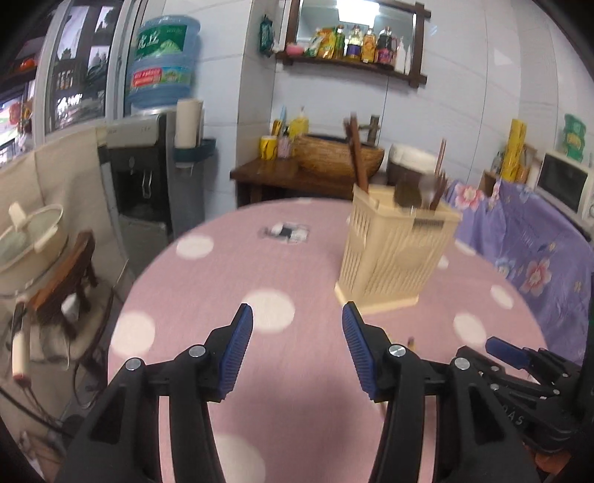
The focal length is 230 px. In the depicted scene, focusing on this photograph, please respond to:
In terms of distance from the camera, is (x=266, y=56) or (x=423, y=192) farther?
(x=266, y=56)

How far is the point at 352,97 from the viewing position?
0.962 m

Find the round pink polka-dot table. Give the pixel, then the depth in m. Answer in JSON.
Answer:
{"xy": [222, 282], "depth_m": 0.324}

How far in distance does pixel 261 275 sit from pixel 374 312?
179 mm

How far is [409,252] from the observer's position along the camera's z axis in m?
0.248

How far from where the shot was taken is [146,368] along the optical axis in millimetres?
64

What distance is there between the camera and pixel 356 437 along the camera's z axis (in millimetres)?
158

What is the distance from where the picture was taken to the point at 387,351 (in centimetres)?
7.4

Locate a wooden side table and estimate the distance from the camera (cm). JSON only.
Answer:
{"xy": [281, 174], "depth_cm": 83.6}

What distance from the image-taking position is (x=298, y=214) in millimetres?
541

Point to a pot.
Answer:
[33,237]

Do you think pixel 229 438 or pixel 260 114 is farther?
pixel 260 114

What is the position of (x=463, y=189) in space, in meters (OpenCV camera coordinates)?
(0.654, -0.237, 0.701)

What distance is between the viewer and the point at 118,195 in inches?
28.30

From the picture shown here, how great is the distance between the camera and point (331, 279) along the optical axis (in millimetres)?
356

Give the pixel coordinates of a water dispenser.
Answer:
(148, 156)

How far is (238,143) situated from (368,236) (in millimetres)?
803

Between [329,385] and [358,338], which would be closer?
[358,338]

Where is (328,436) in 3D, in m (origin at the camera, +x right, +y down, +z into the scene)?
(0.029, 0.176, 0.160)

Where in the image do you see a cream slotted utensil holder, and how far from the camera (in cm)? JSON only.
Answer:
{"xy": [395, 249], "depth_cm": 24.1}

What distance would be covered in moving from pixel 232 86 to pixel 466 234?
3.455ft

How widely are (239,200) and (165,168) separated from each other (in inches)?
14.85
